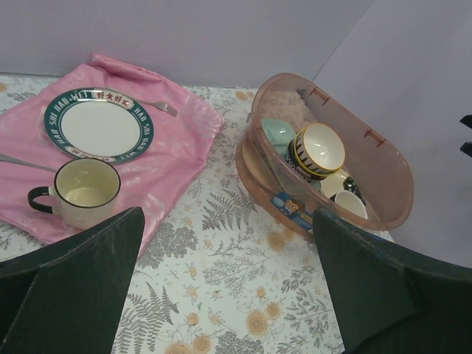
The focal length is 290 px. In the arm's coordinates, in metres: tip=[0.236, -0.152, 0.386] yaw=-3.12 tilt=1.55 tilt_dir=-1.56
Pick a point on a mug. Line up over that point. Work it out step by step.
Mug: pixel (87, 184)
Going straight down, the gripper lands at: (121, 336)
Gap right in the image ≈ -0.110 m
Gap up in the image ≈ 0.216 m
Image right, in the arm's axes = (cos(yaw), sin(yaw)) = (cos(-3.12), sin(-3.12)) = (-1.000, -0.022)
Image up, in the arm's axes = (-sin(yaw), cos(yaw)) = (0.022, -1.000)
Move = gap right * image right + gap up * image up = -0.110 * (-1.000, -0.022) + 0.216 * (0.022, -1.000) = (0.115, -0.214) m
Goal = tip + move = (0.236, -0.152) + (0.115, -0.214) = (0.351, -0.366) m
Length of the move = sqrt(0.115^2 + (-0.214)^2) = 0.243 m
Lined up already (within 0.02 m)? 0.243 >= 0.02, so no
